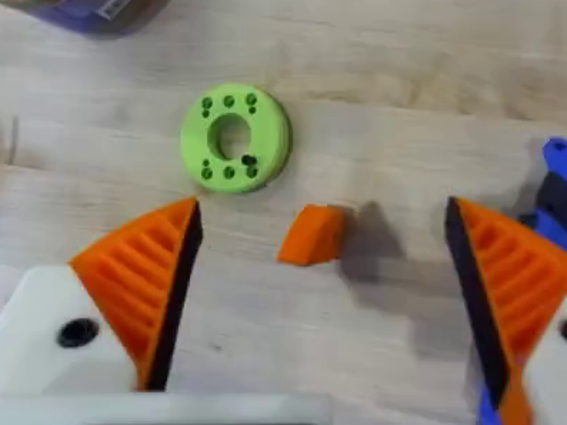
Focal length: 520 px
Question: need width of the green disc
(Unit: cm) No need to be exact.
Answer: About 9 centimeters, judging by the image.

